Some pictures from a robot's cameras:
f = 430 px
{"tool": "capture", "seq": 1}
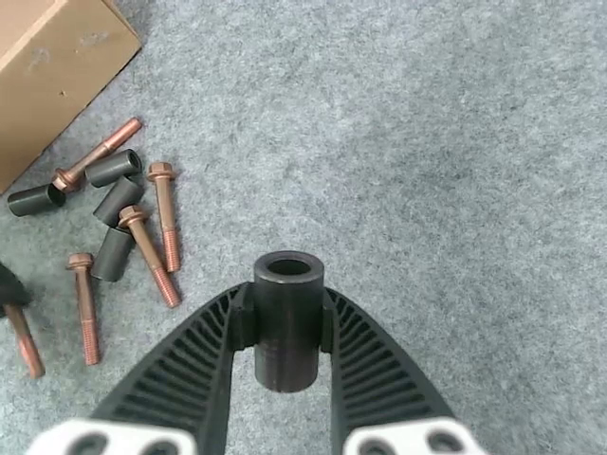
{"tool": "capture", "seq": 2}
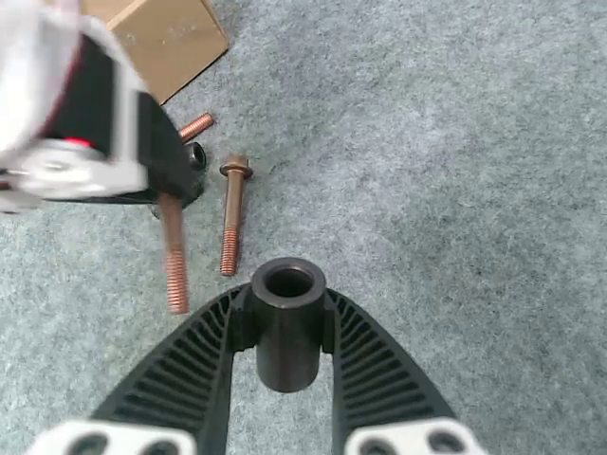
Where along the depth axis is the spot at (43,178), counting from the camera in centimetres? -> 11
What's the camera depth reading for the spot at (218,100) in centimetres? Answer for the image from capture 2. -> 31
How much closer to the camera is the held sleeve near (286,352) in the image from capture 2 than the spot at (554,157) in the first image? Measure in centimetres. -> 15
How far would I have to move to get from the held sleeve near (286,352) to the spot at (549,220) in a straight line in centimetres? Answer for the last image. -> 17
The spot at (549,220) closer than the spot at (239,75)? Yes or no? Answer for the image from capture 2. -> Yes
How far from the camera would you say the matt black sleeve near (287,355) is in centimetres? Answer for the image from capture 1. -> 13
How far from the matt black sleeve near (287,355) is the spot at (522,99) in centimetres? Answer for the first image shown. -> 23
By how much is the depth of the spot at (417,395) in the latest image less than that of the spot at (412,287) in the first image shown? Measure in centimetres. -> 17
